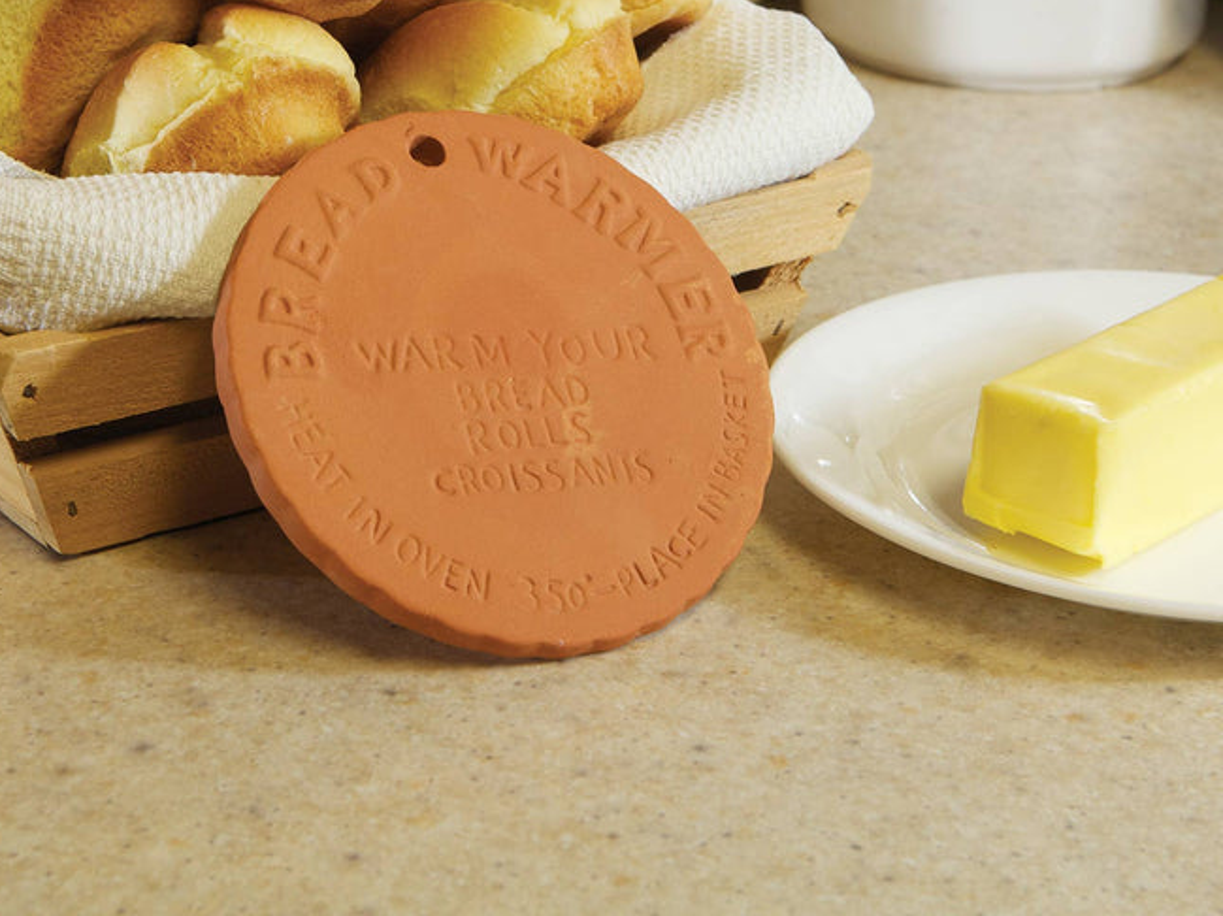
Prompt: Next, the distance between the round clay disc at pixel 494,385 and the white kitchen towel at pixel 193,223. Report lengths in mm.
Response: approx 73 mm

Prompt: Along the viewing direction, how far away is the surface at 784,621? Report lengths in mm.
Response: That's 676 mm.

Prompt: Out of the surface at 929,206 and the white kitchen towel at pixel 193,223, which one is the farther away?
Response: It would be the surface at 929,206.

Prompt: Compute the norm of the vector from the surface at 784,621 to the surface at 115,289. Report lengths in mm.
Response: Looks like 162 mm.

Prompt: how far is it the surface at 929,206 to the surface at 980,617
Report lengths in mm.
Response: About 244 mm, straight-line.

Prompt: what is distance of the round clay disc at pixel 494,385 to the camera
Report lengths in mm.
Response: 665 mm from the camera.

Prompt: If I'm looking through this camera, how far away is the surface at 980,617? Report lengths in mm.
Response: Roughly 678 mm from the viewpoint.

